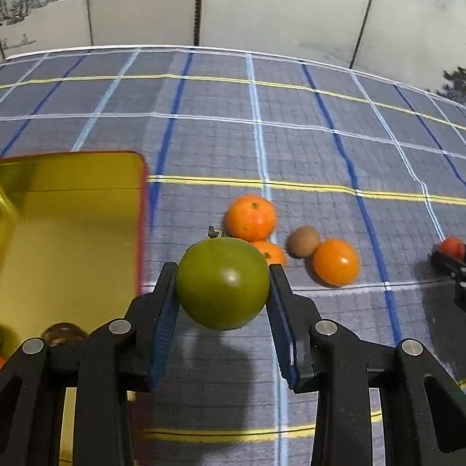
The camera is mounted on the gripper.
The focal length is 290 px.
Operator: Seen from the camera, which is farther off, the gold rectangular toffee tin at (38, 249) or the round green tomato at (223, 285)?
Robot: gold rectangular toffee tin
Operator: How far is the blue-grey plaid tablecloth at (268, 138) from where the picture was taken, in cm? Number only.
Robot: 33.8
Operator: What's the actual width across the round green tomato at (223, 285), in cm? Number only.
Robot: 3.5
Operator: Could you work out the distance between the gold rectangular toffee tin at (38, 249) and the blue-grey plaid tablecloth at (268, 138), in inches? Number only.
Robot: 10.6
